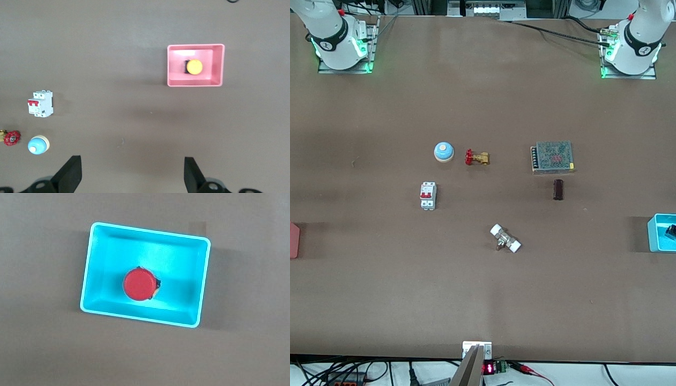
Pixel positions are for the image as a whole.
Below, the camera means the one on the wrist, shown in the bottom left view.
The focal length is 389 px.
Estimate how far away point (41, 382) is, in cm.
54.0
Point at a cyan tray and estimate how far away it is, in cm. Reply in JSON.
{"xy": [190, 290], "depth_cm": 53.5}
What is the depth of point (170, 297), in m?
0.537
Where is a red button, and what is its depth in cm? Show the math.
Position in the image: (137, 284)
Edge pixels: (125, 277), (155, 292)
Size in the image = √((155 − 125)² + (292 − 277)²) = 34 px
Real size ≈ 4.0 cm
Depth = focal length × real size / size in the image = 389 × 4.0 / 34 = 45.8 cm
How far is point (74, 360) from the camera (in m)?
0.538
